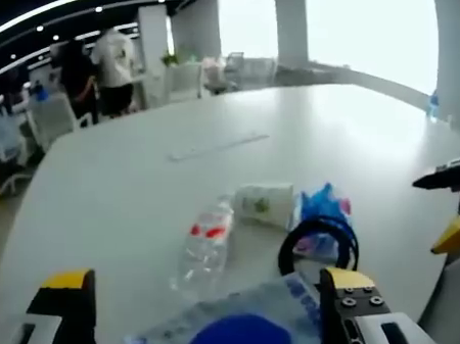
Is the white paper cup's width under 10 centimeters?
Yes.

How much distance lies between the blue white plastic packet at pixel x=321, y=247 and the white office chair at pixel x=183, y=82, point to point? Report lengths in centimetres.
217.3

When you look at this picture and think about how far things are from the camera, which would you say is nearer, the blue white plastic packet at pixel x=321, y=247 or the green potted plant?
blue white plastic packet

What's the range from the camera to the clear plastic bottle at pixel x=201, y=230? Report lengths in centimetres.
25.5

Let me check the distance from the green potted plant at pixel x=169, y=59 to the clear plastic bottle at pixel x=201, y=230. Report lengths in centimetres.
357.7

